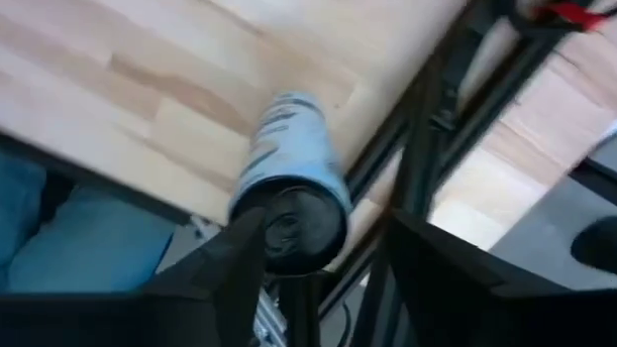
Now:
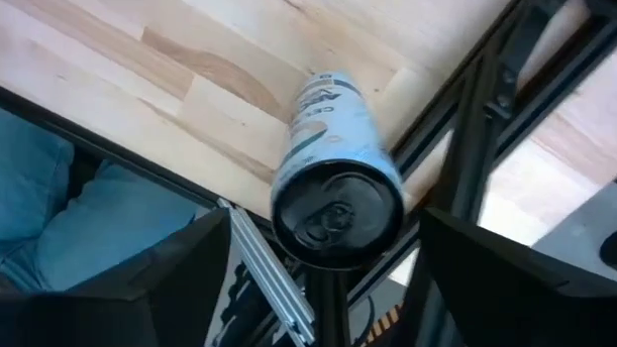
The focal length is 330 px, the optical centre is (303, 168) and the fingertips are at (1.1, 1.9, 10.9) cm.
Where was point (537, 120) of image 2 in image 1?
[482, 130]
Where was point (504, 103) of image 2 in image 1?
[447, 116]
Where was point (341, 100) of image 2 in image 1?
[297, 118]
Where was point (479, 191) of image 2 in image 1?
[427, 196]
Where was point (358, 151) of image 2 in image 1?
[304, 167]
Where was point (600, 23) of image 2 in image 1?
[528, 43]
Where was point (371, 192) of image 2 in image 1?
[317, 204]
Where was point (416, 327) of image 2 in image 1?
[372, 330]
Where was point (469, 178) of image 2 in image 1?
[418, 185]
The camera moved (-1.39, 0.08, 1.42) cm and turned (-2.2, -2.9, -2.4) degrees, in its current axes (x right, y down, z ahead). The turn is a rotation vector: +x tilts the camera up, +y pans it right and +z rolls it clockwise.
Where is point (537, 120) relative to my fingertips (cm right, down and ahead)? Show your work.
In image 1: (482, 130)
Lens distortion: small
With the camera's turn undone = (482, 130) rotated by (2.2, 2.9, 2.4) degrees = (507, 124)
Shift in x = 507 - 537 = -30 px
Pixels from centre = 507 - 303 = 204 px
Depth = (focal length * move right - pixels from centre * move ahead) / shift = (330 * (-1.39) - 204 * 1.42) / (-30) = (-458.7 - 289.68) / (-30) = -748.38 / (-30) = 24.9 cm
Right of the camera ~ 17.9 cm
Down from the camera ~ -3.7 cm
Offset = (right, down, depth) - fingertips = (17.9, -3.7, 24.9) - (1.1, 1.9, 10.9) = (16.8, -5.6, 14.0) cm
Between the fingers? no
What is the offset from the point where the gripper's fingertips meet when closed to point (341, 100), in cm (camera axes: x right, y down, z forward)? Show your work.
In image 1: (297, 118)
Lens distortion: small
With the camera's turn undone = (297, 118) rotated by (2.2, 2.9, 2.4) degrees = (316, 105)
Shift in x = 316 - 341 = -25 px
Pixels from centre = 316 - 303 = 13 px
Depth = (focal length * move right - pixels from centre * move ahead) / shift = (330 * (-1.39) - 13 * 1.42) / (-25) = (-458.7 - 18.46) / (-25) = -477.16 / (-25) = 19.1 cm
Right of the camera = (x - centre x) * depth / focal length = (341 - 303) * 19.1 / 330 = 2.2 cm
Down from the camera = (y - centre y) * depth / focal length = (100 - 168) * 19.1 / 330 = -3.9 cm
Offset = (right, down, depth) - fingertips = (2.2, -3.9, 19.1) - (1.1, 1.9, 10.9) = (1.1, -5.8, 8.2) cm
Between the fingers? no
